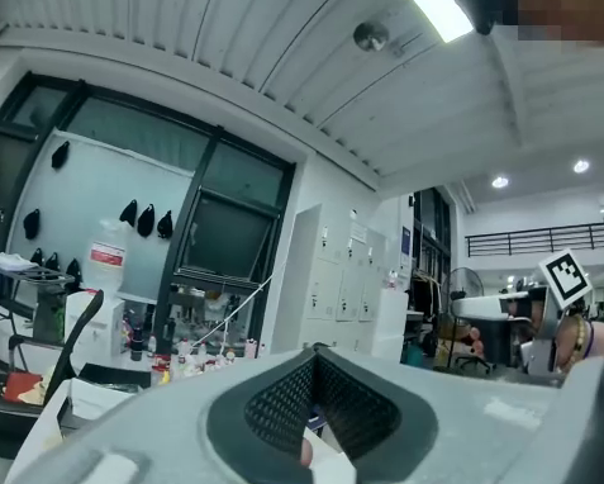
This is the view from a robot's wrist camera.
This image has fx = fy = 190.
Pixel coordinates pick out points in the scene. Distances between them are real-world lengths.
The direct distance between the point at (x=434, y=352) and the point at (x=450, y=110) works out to three hundred fifty-eight centimetres.
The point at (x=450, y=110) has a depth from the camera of one hundred thirty-three centimetres.
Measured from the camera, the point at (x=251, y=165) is two hundred eighteen centimetres away.
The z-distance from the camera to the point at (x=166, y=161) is one hundred sixty-six centimetres.
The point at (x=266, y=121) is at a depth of one hundred eighty-one centimetres.
